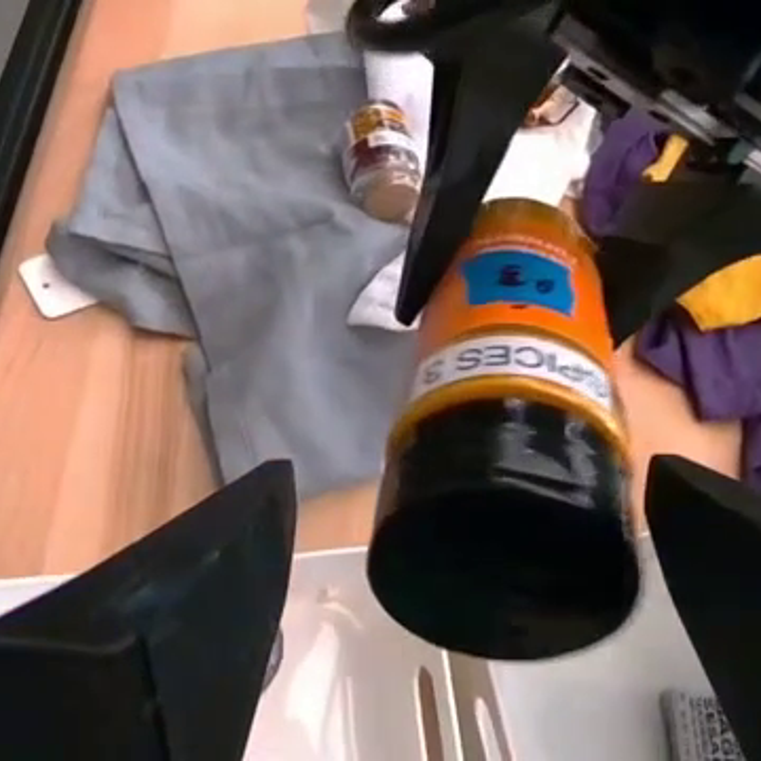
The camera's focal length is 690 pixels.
If the black cap at (508,537) gets towed away from the middle of the image, which side goes last, right or left? Answer: Left
First claim: the black cap at (508,537) is closer to the camera than the small bottle at (383,161). Second claim: the small bottle at (383,161) is closer to the camera than the black cap at (508,537). Which should be accepted, the second claim or the first claim? Answer: The first claim
Is pulling the black cap at (508,537) to the right in the photo a way to move it away from the small bottle at (383,161)? Answer: Yes
With focus locked on the black cap at (508,537), does the small bottle at (383,161) sit in front of the focus or behind the focus? Answer: Behind the focus
